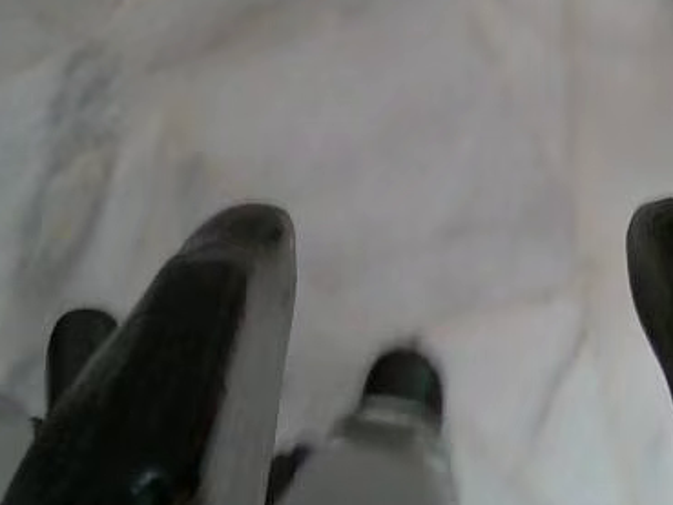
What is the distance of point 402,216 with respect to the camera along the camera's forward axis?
66.0 cm

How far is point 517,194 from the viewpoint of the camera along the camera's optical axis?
0.646 metres

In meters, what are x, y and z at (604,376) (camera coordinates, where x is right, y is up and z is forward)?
(0.225, -0.104, 0.629)

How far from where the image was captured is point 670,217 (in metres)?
0.091

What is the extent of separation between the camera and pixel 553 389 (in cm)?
63.5

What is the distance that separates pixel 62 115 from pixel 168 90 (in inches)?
4.28

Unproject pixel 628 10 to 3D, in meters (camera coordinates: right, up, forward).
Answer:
(0.262, 0.216, 0.638)

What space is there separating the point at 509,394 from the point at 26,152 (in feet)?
1.647

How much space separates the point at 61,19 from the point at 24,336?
0.309 meters

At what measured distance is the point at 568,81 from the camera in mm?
643

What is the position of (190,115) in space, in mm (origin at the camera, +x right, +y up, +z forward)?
(-137, 128, 690)

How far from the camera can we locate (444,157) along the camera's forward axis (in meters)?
0.656

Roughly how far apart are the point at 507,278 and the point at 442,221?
75 mm

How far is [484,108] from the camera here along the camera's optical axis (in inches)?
25.70

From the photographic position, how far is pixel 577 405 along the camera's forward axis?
2.071ft

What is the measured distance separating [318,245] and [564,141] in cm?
23.7

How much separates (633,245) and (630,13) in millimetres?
618

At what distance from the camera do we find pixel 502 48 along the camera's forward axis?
0.652 metres
